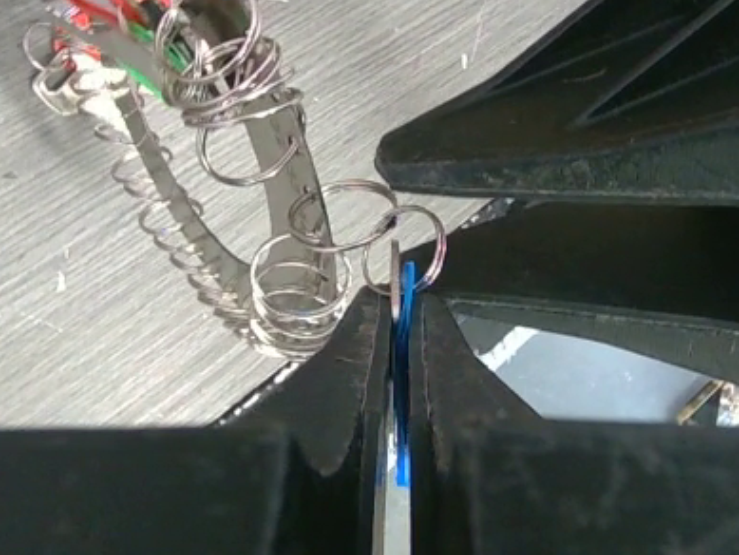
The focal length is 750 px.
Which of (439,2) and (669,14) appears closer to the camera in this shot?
(669,14)

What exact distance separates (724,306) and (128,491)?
121mm

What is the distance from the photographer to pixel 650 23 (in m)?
0.144

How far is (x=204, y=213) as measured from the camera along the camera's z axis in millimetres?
340

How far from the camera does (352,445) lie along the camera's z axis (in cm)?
7.3

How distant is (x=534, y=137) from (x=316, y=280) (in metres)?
0.060

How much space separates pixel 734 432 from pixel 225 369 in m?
0.363

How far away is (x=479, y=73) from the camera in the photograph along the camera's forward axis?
415mm

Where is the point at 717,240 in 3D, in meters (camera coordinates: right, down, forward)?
(0.067, -0.007, 0.140)

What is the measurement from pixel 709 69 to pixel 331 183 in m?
0.264

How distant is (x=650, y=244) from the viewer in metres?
0.144

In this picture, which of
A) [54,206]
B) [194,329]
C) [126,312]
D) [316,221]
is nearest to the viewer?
[316,221]

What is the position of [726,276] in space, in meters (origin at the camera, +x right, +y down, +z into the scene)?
(0.066, 0.000, 0.134)

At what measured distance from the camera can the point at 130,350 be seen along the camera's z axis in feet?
1.134

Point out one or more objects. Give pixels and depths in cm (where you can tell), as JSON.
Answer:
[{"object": "keyring", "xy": [244, 147]}, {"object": "flat blue key tag", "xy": [405, 327], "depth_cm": 12.2}, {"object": "toothed silver keys", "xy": [187, 242]}]

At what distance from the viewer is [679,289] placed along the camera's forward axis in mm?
135

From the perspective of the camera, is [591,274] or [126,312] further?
[126,312]

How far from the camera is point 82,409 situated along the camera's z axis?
343 millimetres
